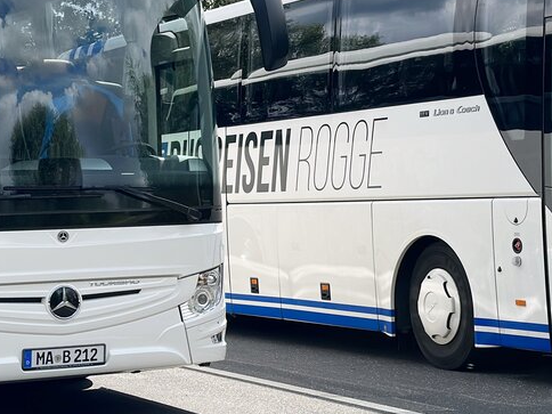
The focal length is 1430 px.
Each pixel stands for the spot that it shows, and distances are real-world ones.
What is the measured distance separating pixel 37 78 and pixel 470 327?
15.5ft

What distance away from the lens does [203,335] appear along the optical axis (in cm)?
967

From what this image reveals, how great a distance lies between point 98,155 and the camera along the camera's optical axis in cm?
923

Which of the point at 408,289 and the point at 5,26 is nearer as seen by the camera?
the point at 5,26

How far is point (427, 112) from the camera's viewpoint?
12.5 meters

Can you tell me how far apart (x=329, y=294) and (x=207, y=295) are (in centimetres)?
470

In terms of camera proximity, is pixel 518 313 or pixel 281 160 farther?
pixel 281 160

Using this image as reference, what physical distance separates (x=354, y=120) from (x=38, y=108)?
5229 millimetres

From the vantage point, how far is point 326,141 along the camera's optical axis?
46.9 feet

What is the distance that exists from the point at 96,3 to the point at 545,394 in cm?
460

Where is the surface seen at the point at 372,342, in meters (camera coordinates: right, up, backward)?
(1.05, -1.47, -15.68)

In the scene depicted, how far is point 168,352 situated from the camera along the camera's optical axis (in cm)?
947

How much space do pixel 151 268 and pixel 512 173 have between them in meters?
3.35

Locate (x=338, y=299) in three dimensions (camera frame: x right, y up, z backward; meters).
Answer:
(0.61, -0.90, -14.14)

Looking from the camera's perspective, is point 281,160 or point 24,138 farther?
point 281,160

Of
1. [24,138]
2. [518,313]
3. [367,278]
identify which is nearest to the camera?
[24,138]

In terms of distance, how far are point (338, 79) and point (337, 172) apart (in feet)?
3.03

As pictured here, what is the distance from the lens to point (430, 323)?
12.7m

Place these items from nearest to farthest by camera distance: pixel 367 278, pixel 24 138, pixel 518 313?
1. pixel 24 138
2. pixel 518 313
3. pixel 367 278

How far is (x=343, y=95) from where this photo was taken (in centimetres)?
1396

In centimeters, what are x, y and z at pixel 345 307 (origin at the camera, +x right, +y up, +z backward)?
(67, -97, -1402)

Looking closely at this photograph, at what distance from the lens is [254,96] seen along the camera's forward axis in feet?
51.8

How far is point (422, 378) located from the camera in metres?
12.2
